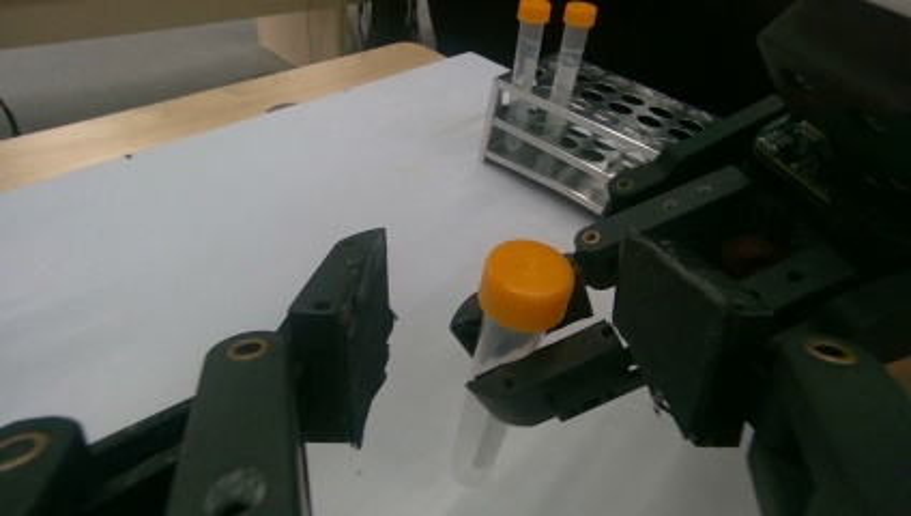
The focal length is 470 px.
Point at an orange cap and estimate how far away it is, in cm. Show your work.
Position in the image: (529, 278)
Endpoints: (512, 327), (540, 243)
Apparent size = √((540 − 512)² + (327 − 243)²) = 89 px
True size ≈ 2.2 cm
Depth = focal length × true size / apparent size = 470 × 2.2 / 89 = 11.6 cm
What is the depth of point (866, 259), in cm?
10.5
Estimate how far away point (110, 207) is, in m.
0.29
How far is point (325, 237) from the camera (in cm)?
30.2
